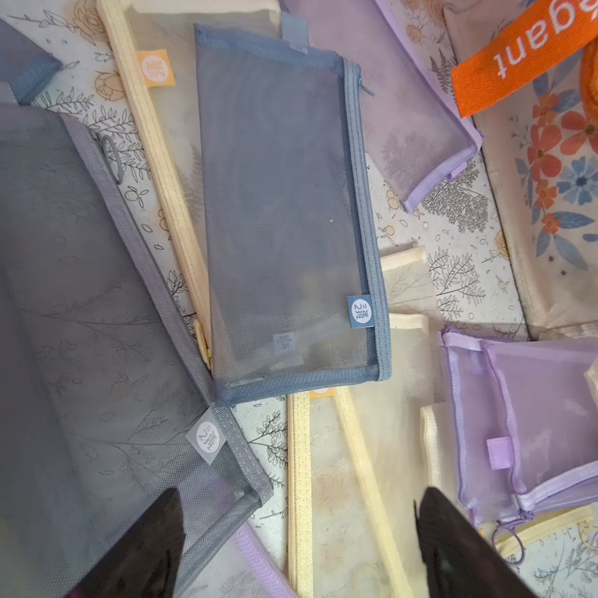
Image-frame vertical shift to point the gripper at the purple pouch at (422, 144) ... Up
alignment offset from the gripper axis to the small orange label at (156, 65) ... 10 cm left and 12 cm up
the small orange label at (156, 65) z-depth ... 21 cm
